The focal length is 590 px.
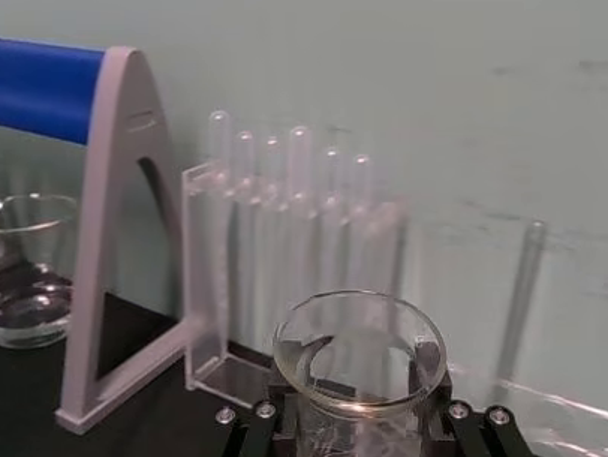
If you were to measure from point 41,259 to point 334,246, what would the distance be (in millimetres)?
255

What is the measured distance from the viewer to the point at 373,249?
37.9cm

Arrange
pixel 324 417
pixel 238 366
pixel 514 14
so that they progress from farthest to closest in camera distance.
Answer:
pixel 238 366 > pixel 514 14 > pixel 324 417

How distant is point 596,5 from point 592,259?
0.516 feet

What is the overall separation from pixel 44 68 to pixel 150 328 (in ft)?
0.853

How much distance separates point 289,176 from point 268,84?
9.3cm

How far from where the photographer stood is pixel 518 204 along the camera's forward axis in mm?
383

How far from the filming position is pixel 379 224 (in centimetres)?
37.6

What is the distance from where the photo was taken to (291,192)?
0.405 m

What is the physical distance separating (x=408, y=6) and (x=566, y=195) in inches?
6.28

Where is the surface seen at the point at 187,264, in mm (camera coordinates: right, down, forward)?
(-88, 26, 456)

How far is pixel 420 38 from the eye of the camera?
0.379 meters

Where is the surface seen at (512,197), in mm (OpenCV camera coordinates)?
(138, -21, 383)

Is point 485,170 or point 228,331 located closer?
point 485,170

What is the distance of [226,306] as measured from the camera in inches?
19.57

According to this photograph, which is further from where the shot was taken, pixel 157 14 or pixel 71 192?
pixel 71 192

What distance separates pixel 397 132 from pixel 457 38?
0.077 meters

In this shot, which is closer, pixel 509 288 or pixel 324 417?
pixel 324 417

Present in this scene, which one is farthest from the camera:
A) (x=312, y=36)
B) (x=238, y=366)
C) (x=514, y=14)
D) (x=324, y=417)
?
(x=238, y=366)

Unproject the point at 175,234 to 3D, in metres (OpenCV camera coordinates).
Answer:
(-0.107, 0.004, 0.503)

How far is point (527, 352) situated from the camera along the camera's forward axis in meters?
0.415

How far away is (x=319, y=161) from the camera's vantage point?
393 mm

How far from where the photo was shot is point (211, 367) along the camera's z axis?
51.1cm
